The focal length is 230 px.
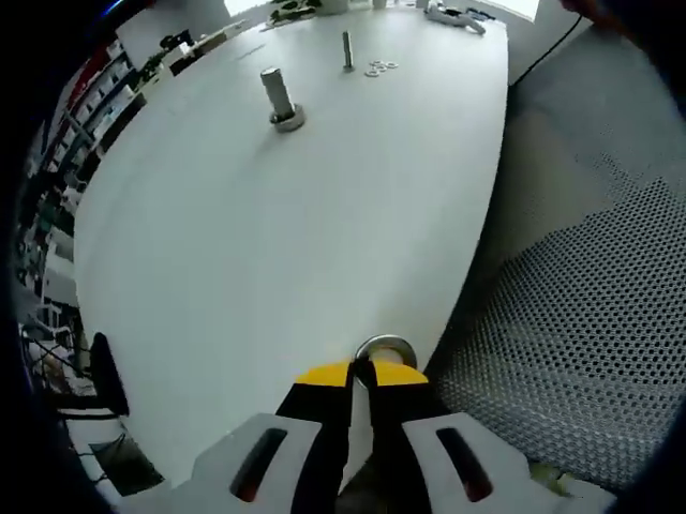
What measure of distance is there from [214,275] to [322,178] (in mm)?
112

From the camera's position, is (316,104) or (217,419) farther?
(316,104)

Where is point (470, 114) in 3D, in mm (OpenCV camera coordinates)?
(119, -157, 182)

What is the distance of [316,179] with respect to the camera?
0.541ft

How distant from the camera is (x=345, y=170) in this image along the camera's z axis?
165mm

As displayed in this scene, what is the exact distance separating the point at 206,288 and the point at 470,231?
0.651 feet

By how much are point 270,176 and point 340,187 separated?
0.211 feet

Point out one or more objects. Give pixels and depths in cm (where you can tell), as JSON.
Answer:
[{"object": "washer", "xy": [385, 349], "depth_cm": 12.4}, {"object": "thin threaded stud", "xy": [346, 50]}, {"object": "white tabletop", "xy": [268, 246], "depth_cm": 15.1}, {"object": "thicker bolt", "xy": [281, 100], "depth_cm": 15.7}]

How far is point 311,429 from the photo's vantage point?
52 millimetres

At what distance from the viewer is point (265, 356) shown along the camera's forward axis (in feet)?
0.420

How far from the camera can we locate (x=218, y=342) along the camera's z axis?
0.435 feet

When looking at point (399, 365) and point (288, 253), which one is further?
point (288, 253)

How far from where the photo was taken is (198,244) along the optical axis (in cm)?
15.8

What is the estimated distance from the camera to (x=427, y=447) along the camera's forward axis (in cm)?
4.4

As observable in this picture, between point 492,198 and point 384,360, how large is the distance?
5.89 inches

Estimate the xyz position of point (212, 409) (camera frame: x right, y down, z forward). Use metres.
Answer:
(-0.110, 0.112, 0.117)

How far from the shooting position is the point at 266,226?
15.6 centimetres

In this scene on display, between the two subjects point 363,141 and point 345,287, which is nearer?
point 345,287
